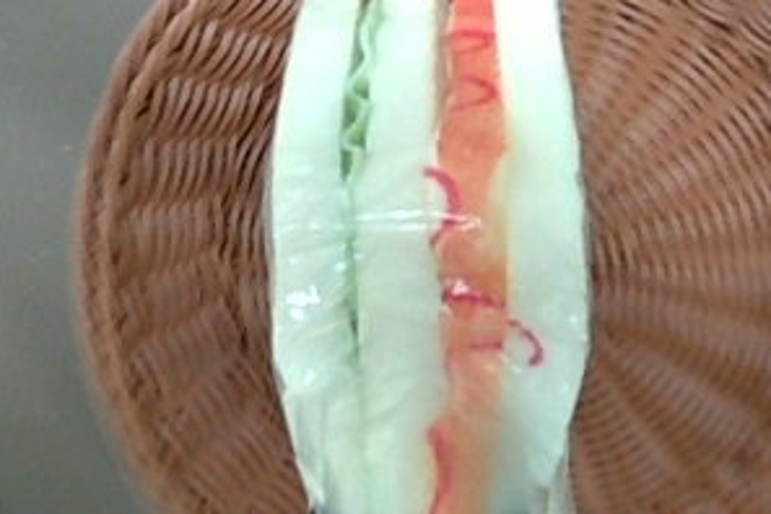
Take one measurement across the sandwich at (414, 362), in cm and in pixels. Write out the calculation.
Actual size ≈ 4.6 cm
Edge pixels: (274, 365), (585, 359)
Size in the image = √((585 − 274)² + (365 − 359)²) = 311 px
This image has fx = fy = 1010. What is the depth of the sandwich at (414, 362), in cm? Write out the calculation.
Depth = focal length × actual size ÷ size in the image = 1010 × 4.6 ÷ 311 = 14.9 cm
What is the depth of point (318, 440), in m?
0.141
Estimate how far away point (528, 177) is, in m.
0.158
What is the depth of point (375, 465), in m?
0.137
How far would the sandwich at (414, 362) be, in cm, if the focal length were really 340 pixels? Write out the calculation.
Depth = focal length × actual size ÷ size in the image = 340 × 4.6 ÷ 311 = 5.0 cm
